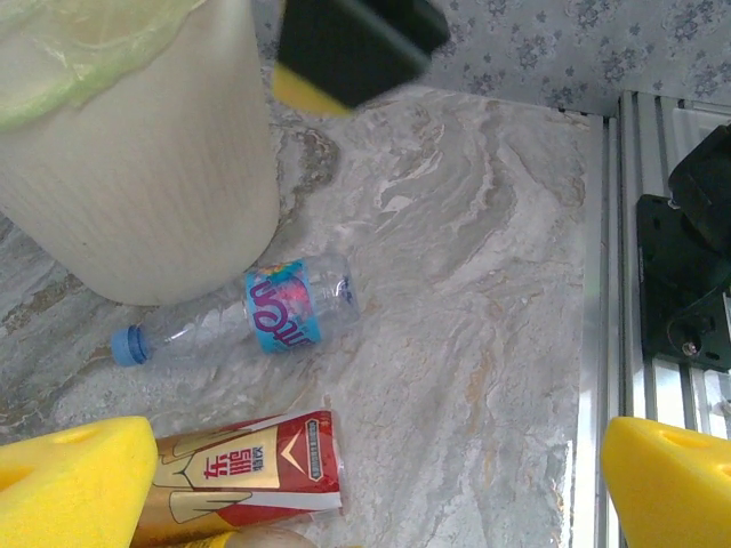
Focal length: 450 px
To grasp the blue label at [280, 303], the gripper must open about 4.8 cm.
The length of the blue label at [280, 303] is about 6.8 cm.
